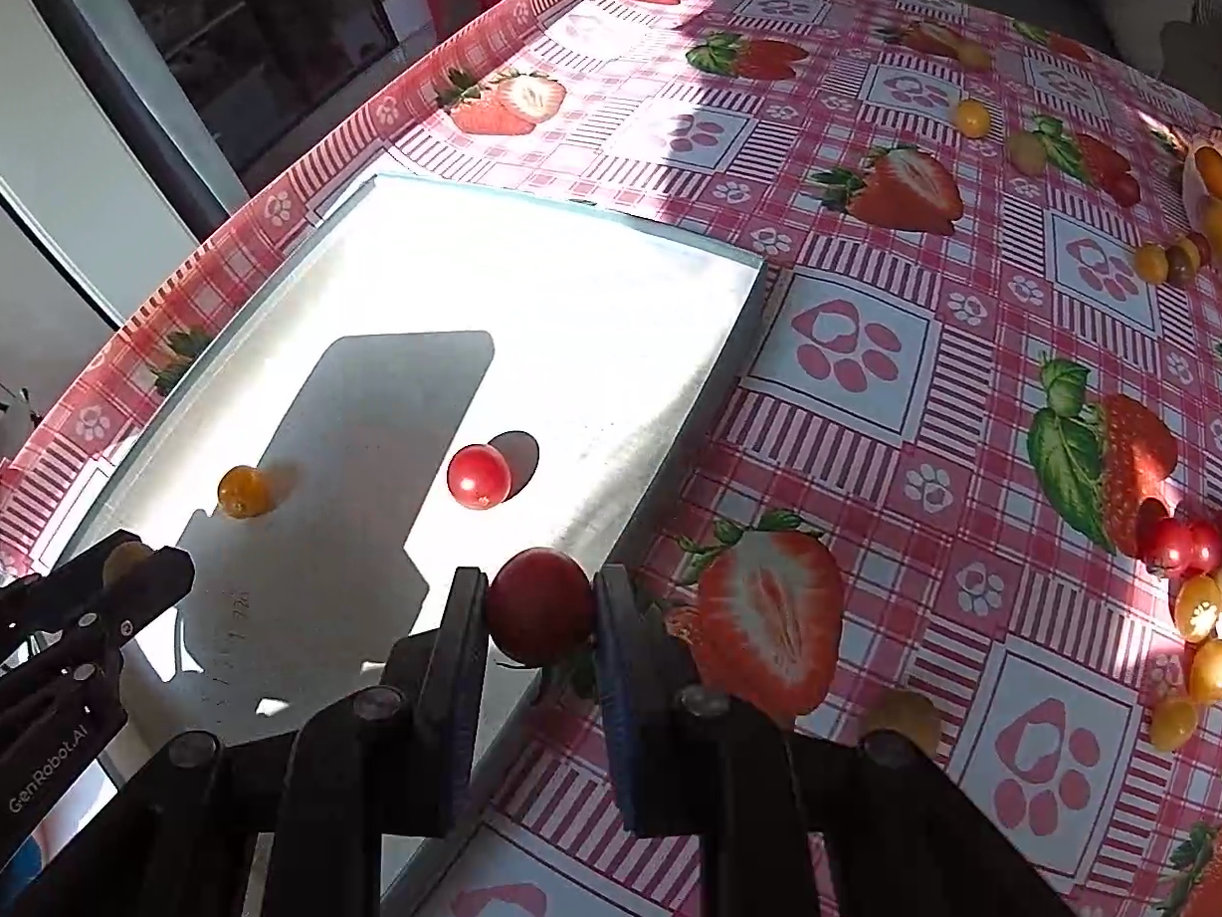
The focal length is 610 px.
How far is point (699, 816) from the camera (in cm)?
6.1
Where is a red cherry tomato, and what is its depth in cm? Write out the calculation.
Pixel: (477, 474)
Opposite edges: (479, 444), (479, 509)
Apparent size = 509 - 444 = 65 px
True size ≈ 2.2 cm
Distance from the camera = focal length · true size / apparent size = 610 · 2.2 / 65 = 20.6 cm
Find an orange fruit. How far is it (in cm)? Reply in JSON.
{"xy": [974, 118], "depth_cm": 25.6}
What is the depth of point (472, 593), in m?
0.107
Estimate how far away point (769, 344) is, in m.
0.227
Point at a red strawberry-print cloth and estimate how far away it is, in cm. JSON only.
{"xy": [880, 415], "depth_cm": 20.0}
